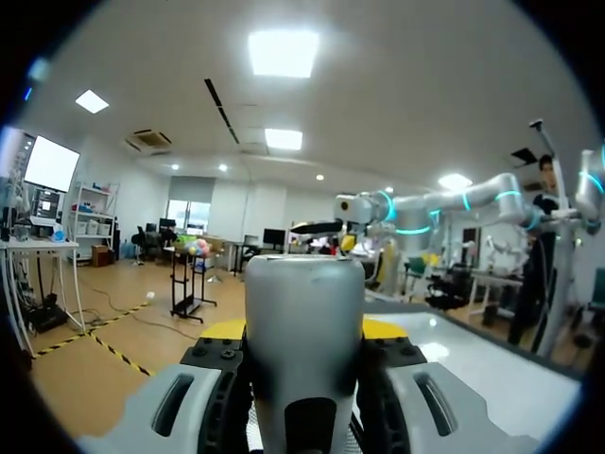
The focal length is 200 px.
whats closer to the camera the point at (317,92) or the point at (303,267) Answer: point at (303,267)
Which of the probe at (305,341) or the point at (236,157) is the shorter distance from the camera? Answer: probe at (305,341)
checking depth order, the point at (434,357) or the point at (152,128) nearer the camera? Answer: point at (434,357)
